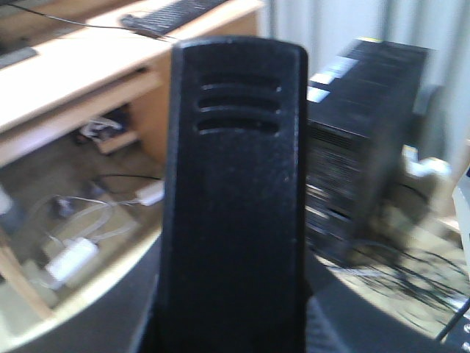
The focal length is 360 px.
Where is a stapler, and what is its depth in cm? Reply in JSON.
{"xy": [235, 207], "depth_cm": 8.3}
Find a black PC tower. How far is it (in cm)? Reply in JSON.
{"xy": [360, 147], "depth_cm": 92.7}
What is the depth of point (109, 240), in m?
1.505
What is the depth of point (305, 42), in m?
1.712
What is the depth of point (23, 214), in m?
1.671
